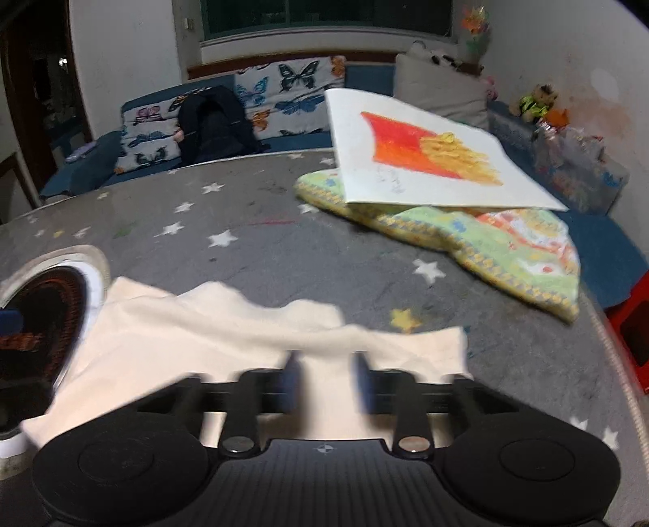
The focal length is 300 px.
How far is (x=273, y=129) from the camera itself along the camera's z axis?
136.9cm

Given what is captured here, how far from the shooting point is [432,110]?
135.0 cm

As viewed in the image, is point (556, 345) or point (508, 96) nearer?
point (556, 345)

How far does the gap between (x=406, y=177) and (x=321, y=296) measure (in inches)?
5.85

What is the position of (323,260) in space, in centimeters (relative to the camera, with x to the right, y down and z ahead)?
(-0.3, -2.0, 24.8)

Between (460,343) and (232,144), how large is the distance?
1.297 meters

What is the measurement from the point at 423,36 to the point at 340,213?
2.460m

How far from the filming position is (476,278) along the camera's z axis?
9.02 inches

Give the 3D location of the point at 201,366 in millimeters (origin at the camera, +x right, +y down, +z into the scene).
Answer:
(-70, 45, 152)

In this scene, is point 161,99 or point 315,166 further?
point 161,99

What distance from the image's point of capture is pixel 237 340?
0.528 ft

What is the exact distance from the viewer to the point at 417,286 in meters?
0.224

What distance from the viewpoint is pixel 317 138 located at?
1.328 m

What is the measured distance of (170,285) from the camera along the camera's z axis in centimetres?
23.2

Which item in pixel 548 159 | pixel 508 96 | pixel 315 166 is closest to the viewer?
pixel 315 166

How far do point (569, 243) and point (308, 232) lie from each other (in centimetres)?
27.9

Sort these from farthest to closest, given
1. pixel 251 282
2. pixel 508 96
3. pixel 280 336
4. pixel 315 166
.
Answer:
1. pixel 508 96
2. pixel 315 166
3. pixel 251 282
4. pixel 280 336

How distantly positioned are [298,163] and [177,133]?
1169 mm

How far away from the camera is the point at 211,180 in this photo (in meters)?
0.370

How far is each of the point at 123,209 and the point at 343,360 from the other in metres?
0.372

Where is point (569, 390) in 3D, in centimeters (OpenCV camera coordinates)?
(17.0, 7.4, 15.2)

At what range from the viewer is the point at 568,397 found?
148 millimetres

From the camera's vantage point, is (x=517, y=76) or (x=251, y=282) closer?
(x=251, y=282)
